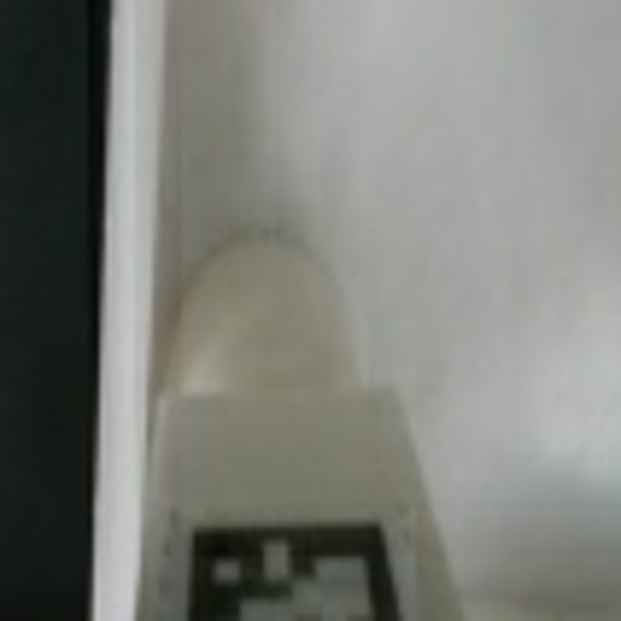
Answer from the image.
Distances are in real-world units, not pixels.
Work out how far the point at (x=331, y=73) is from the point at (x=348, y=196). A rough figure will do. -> approx. 1 centimeter
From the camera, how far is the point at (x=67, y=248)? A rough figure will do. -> approx. 14 centimeters
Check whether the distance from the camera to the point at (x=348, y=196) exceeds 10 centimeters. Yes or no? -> yes
